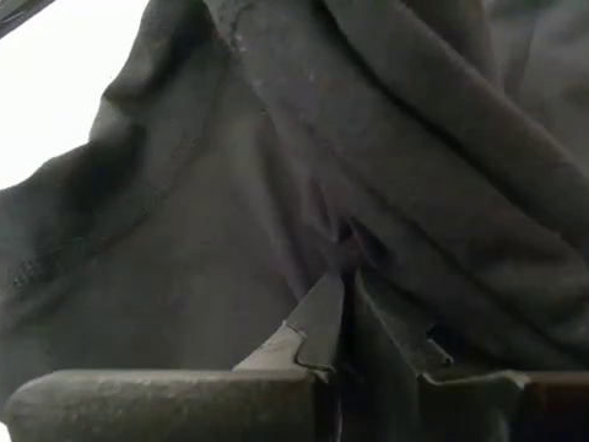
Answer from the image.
Query: How far does the surface at x=415, y=373 lie from the point of view of this shot?
Result: About 60 mm.
Query: Quick one: the surface at x=490, y=278 nearer the lens than the surface at x=203, y=97?
Result: Yes
Query: The surface at x=490, y=278 to the surface at x=107, y=327, how far?
Result: It comes to 132 mm.
Query: Tell me how far into the scene the surface at x=134, y=242 sits, measured from the camera.
Result: Roughly 160 mm.
Query: Give me the depth of the surface at x=561, y=335.
Result: Depth: 85 mm.
Query: Could you estimate how far the surface at x=107, y=327 is from the camera?
Result: I'd say 150 mm.
Query: how far the surface at x=203, y=97 from the surface at x=561, y=335
Result: It comes to 145 mm.
Query: How far away from the viewer does the surface at x=155, y=181 sit?
Result: That's 164 mm.
